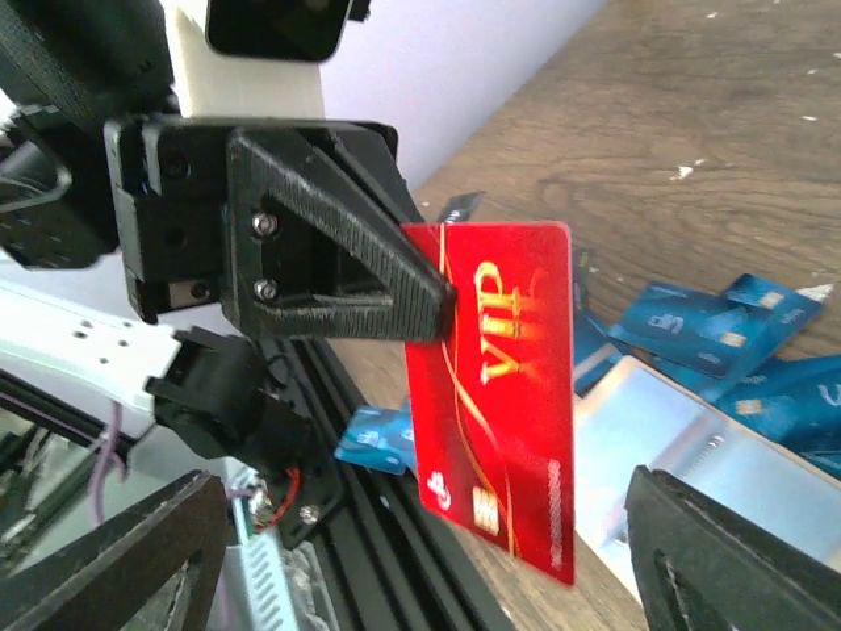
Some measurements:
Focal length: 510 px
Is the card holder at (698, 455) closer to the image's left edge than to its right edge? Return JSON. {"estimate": "no"}
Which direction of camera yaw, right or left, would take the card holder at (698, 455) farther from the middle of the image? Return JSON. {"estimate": "left"}
